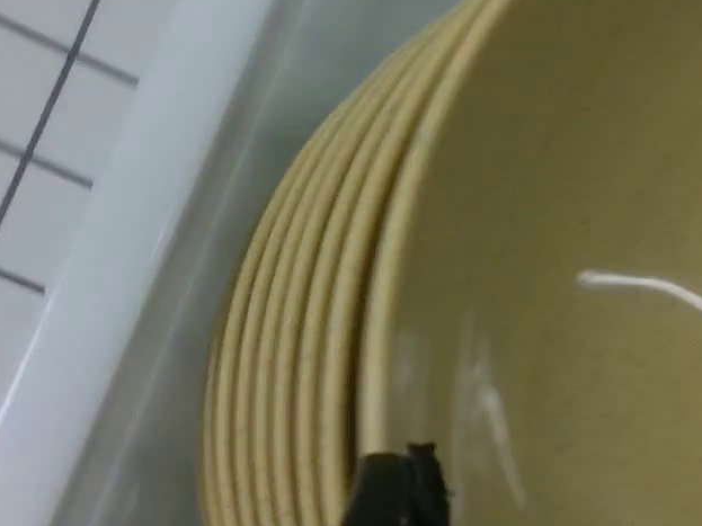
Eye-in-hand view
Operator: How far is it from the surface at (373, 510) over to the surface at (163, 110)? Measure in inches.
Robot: 6
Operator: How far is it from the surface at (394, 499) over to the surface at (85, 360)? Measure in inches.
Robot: 5
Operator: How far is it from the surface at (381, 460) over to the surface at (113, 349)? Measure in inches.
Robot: 5
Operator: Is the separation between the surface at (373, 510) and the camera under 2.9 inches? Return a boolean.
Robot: False
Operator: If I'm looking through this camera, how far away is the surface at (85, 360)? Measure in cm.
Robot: 22
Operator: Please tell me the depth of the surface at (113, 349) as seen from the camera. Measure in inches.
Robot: 9
